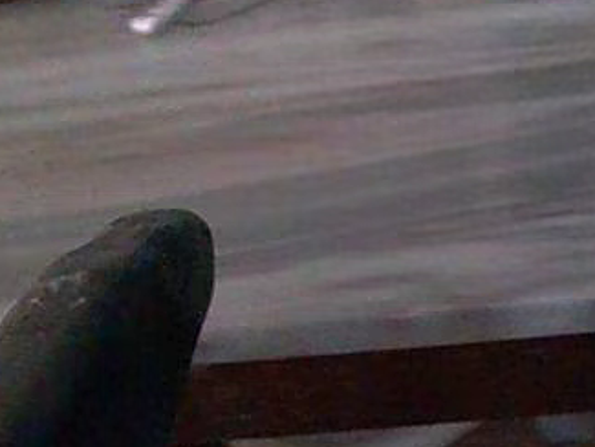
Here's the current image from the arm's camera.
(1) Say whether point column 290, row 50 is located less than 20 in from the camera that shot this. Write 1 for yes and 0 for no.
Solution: 1
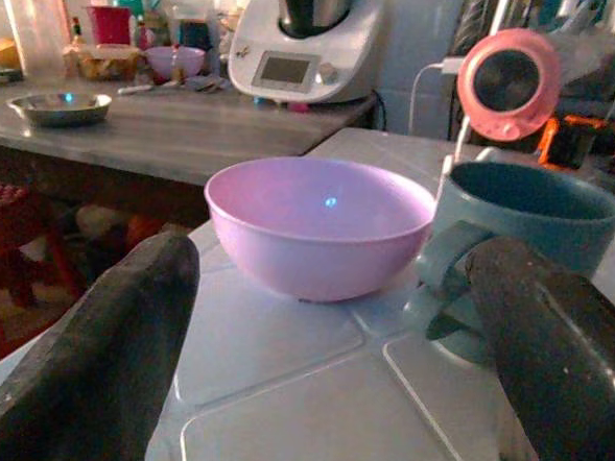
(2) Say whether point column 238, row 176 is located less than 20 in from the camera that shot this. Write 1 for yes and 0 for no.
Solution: 1
